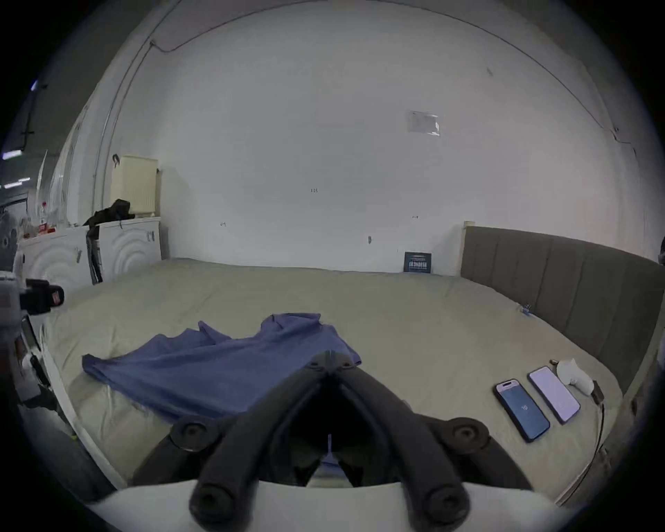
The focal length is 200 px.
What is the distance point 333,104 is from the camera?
969mm

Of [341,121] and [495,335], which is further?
[341,121]

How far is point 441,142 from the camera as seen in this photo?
967 mm

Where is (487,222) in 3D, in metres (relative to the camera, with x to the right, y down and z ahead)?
(1.045, -0.296, 1.039)

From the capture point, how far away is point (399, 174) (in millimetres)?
1045

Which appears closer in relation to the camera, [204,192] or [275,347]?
[275,347]

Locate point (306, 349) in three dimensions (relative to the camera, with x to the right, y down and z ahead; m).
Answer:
(-0.051, 0.159, 0.356)

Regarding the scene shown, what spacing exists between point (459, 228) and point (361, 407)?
4.332 feet

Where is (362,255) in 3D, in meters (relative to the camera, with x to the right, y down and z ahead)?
(0.178, -0.066, 1.163)

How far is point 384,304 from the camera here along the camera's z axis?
64.2 cm

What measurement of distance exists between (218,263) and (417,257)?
4.340 feet

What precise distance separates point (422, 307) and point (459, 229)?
30.48 inches

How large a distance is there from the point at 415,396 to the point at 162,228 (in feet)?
6.346

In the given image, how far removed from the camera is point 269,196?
3.708 ft

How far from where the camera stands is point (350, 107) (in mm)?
968

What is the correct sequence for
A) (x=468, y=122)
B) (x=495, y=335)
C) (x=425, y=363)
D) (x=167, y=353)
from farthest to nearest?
(x=468, y=122) → (x=495, y=335) → (x=425, y=363) → (x=167, y=353)

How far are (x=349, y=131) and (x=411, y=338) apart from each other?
1149 mm

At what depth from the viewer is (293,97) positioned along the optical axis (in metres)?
0.967

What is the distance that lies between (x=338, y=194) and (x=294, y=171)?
305mm

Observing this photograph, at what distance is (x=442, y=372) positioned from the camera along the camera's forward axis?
0.314 meters

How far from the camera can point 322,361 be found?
9.6cm

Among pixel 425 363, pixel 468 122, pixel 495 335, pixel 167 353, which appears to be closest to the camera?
pixel 167 353

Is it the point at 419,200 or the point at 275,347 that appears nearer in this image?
the point at 275,347
